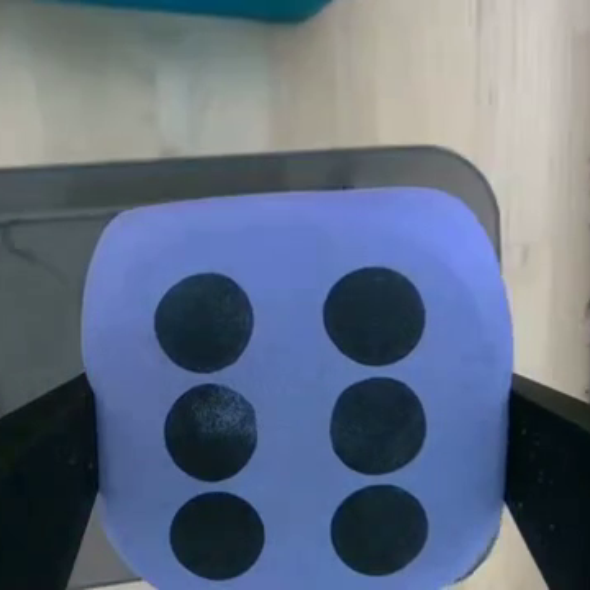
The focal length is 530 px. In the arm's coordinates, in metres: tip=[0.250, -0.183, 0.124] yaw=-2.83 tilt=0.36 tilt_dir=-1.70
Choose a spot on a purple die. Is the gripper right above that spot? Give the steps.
Purple die: at (297, 394)
Spot straight below the gripper: (290, 388)
Gap right in the picture ~ -0.004 m
Gap up in the picture ~ 0.003 m
Picture right, in the arm's axes = (cos(yaw), sin(yaw)) = (cos(-2.83), sin(-2.83)) = (-0.952, -0.307)
Picture up, in the arm's axes = (-sin(yaw), cos(yaw)) = (0.307, -0.952)
Move = gap right * picture right + gap up * picture up = -0.004 * (-0.952, -0.307) + 0.003 * (0.307, -0.952) = (0.005, -0.002) m
New position = tip + move = (0.250, -0.183) + (0.005, -0.002) = (0.255, -0.185) m
Distance to move = sqrt(0.005**2 + (-0.002)**2) = 0.005 m
Lined up (within 0.02 m)? 0.005 < 0.02, so yes
